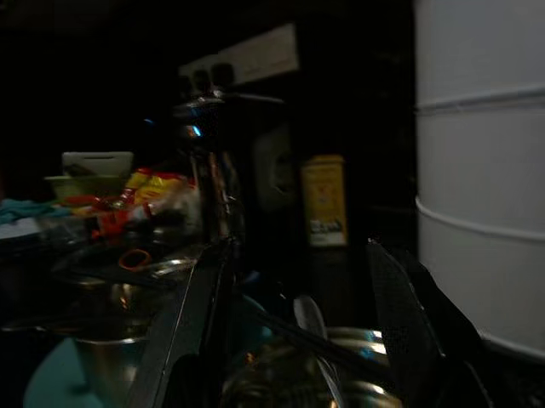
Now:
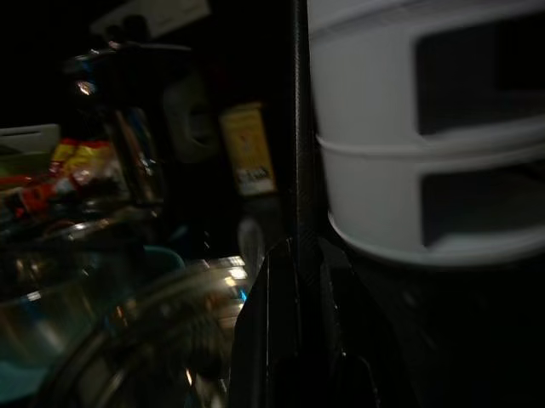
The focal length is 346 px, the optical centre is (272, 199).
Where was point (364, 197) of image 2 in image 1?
[475, 276]
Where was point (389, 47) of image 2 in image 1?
[530, 130]
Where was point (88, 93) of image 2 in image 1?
[192, 136]
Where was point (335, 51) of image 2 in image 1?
[460, 126]
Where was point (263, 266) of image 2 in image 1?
on the gripper
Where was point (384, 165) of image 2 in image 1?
[507, 247]
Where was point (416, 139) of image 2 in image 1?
out of view
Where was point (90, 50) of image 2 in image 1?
[199, 98]
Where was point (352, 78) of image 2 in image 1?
[477, 155]
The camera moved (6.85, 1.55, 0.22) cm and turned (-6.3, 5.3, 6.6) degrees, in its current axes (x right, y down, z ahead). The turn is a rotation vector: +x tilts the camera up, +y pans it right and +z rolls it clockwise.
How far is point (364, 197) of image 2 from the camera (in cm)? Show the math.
Same point in image 1: (475, 276)
Lens distortion: small
Corrected for the turn = (475, 276) rotated by (6.3, -5.3, -6.6) degrees = (436, 214)
Shift in x = 436 − 364 = 72 px
Pixels from centre = 436 − 272 = 164 px
Depth = (focal length × move right − pixels from centre × move ahead) ÷ shift = (346 × 6.85 − 164 × 0.22) ÷ 72 = (2370.1 − 36.08) ÷ 72 = 2334.02 ÷ 72 = 32.4 cm
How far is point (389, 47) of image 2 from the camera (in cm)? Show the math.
Same point in image 1: (530, 130)
Lens distortion: small
Corrected for the turn = (530, 130) rotated by (6.3, -5.3, -6.6) degrees = (479, 68)
Shift in x = 479 − 389 = 90 px
Pixels from centre = 479 − 272 = 207 px
Depth = (focal length × move right − pixels from centre × move ahead) ÷ shift = (346 × 6.85 − 207 × 0.22) ÷ 90 = (2370.1 − 45.54) ÷ 90 = 2324.56 ÷ 90 = 25.8 cm
